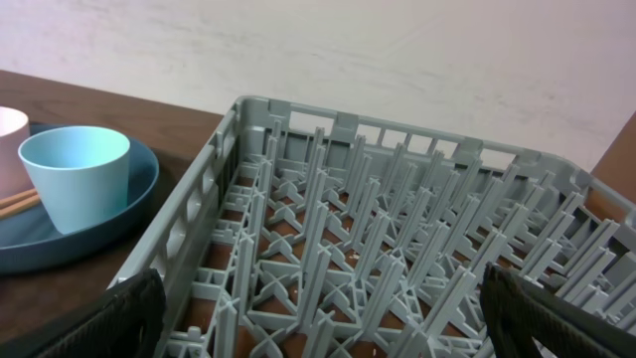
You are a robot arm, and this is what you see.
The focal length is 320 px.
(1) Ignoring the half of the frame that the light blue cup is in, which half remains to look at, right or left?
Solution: right
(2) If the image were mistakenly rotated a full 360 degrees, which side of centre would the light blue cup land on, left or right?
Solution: left
